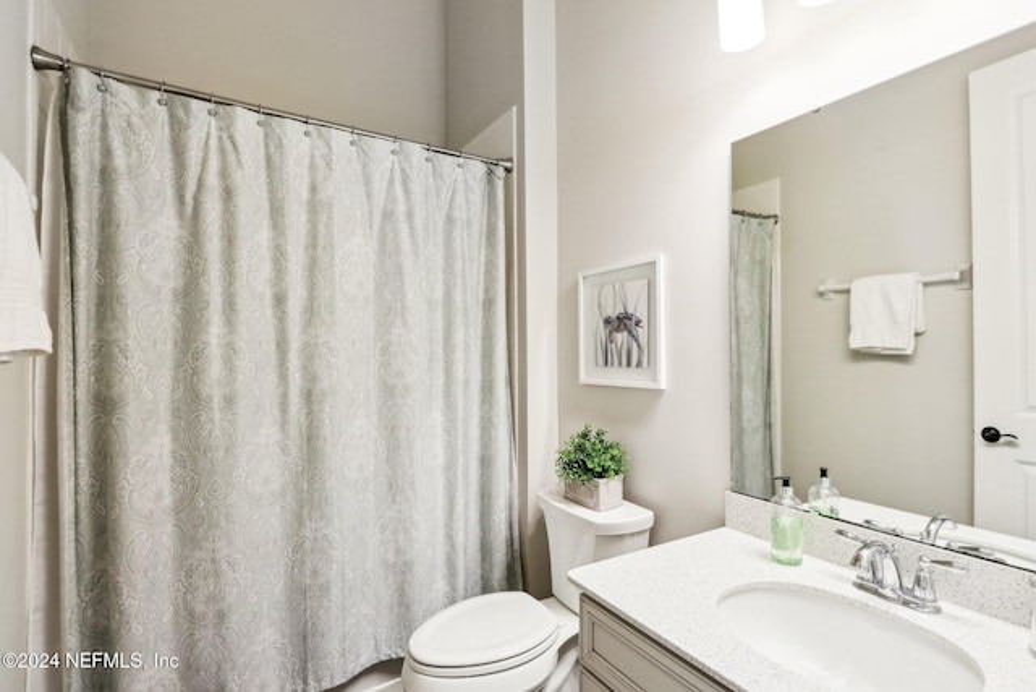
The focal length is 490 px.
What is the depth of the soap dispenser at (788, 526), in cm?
100.6
